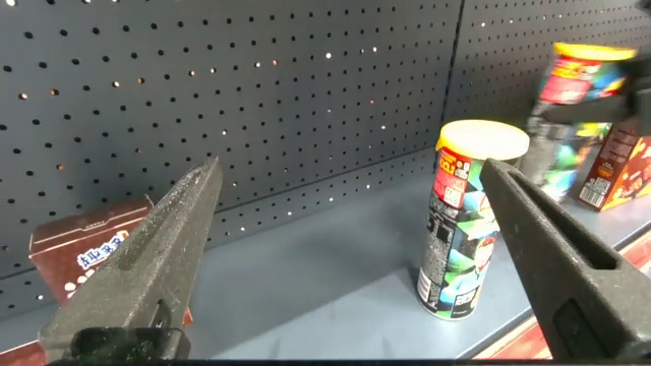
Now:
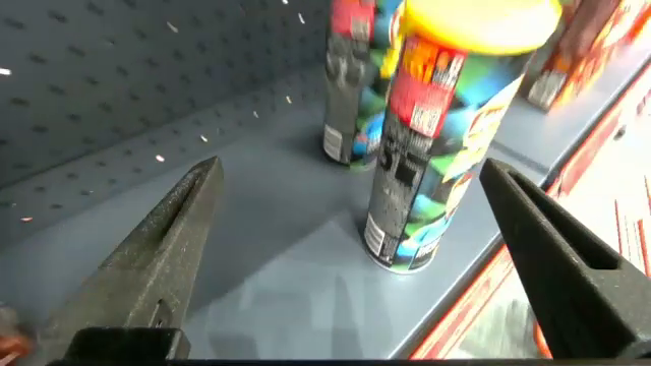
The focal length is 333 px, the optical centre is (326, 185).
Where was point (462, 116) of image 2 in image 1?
[475, 195]
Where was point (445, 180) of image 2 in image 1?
[470, 238]
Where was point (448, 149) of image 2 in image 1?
[469, 217]
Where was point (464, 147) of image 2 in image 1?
[481, 217]
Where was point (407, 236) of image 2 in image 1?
[447, 283]
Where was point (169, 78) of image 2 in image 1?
[290, 163]
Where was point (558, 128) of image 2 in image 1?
[608, 226]
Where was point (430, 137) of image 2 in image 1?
[456, 208]
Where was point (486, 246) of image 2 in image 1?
[522, 311]
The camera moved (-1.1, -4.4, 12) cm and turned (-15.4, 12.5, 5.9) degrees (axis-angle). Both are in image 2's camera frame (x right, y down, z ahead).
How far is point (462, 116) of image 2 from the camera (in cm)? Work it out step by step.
Match in image 1: (475, 195)
Lens distortion: small
Corrected for the turn = (475, 195) rotated by (15.4, -12.5, -5.9) degrees = (393, 95)
Shift in x = 393 - 462 = -69 px
Pixels from centre = 393 - 326 = 67 px
Depth = (focal length * move right - pixels from centre * move ahead) / shift = (333 * (-1.1) - 67 * 12) / (-69) = (-366.3 - 804) / (-69) = -1170.3 / (-69) = 17.0 cm
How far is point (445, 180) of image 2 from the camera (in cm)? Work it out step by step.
Match in image 1: (470, 238)
Lens distortion: small
Corrected for the turn = (470, 238) rotated by (15.4, -12.5, -5.9) degrees = (390, 137)
Shift in x = 390 - 445 = -55 px
Pixels from centre = 390 - 326 = 64 px
Depth = (focal length * move right - pixels from centre * move ahead) / shift = (333 * (-1.1) - 64 * 12) / (-55) = (-366.3 - 768) / (-55) = -1134.3 / (-55) = 20.6 cm
